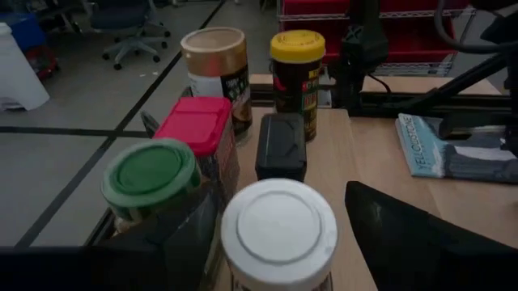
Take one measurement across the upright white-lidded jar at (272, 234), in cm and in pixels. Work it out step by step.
Physical size: about 4.3 cm
Endpoints: (220, 234), (337, 234)
Size in the image = 337 - 220 = 117 px
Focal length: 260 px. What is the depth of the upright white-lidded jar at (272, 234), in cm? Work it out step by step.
Distance = focal length * physical size / size in the image = 260 * 4.3 / 117 = 9.6 cm
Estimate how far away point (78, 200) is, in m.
1.46
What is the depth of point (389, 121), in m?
0.54
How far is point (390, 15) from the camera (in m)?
1.58
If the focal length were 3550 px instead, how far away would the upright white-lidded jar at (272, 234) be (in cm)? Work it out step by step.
Distance = focal length * physical size / size in the image = 3550 * 4.3 / 117 = 130.5 cm
